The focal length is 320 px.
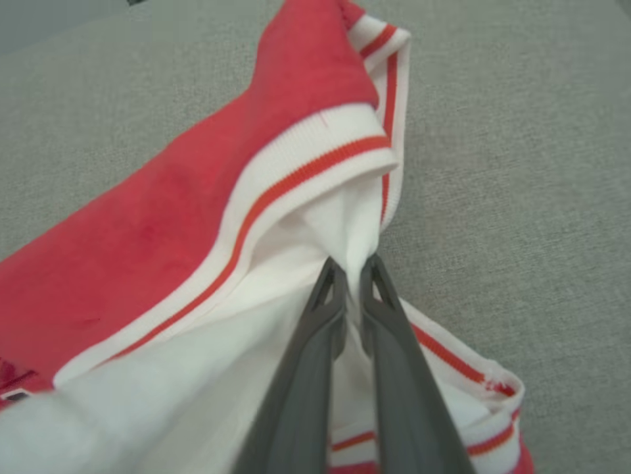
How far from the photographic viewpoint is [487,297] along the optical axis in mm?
145

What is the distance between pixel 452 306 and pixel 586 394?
6.4cm

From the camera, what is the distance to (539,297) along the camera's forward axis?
140mm

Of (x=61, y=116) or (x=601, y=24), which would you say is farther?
(x=61, y=116)

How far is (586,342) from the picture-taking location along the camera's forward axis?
131 millimetres

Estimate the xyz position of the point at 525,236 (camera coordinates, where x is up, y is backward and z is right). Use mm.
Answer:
(0, -150, 103)

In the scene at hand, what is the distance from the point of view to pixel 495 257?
0.150 meters

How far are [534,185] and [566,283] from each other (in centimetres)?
5.1

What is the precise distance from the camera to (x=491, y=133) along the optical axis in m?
0.171

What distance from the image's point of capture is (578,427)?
0.122 meters

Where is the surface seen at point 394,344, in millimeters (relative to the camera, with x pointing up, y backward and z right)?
(-24, -70, 18)

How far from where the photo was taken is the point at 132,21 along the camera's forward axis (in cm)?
27.0

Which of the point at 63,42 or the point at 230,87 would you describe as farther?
the point at 63,42

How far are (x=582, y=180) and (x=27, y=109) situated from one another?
14.69 inches

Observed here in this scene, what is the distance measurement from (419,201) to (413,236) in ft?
0.063

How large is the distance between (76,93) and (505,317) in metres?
0.315

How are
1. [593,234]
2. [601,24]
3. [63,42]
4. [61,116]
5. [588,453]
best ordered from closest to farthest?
[588,453] → [593,234] → [601,24] → [61,116] → [63,42]

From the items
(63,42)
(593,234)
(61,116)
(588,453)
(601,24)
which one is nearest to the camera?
(588,453)

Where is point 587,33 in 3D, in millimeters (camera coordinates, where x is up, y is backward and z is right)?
(129, -185, 172)

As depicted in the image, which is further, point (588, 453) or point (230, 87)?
point (230, 87)

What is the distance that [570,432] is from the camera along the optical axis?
0.122 meters

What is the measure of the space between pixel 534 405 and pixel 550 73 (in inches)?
7.15

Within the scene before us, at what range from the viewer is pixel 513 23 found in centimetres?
19.5
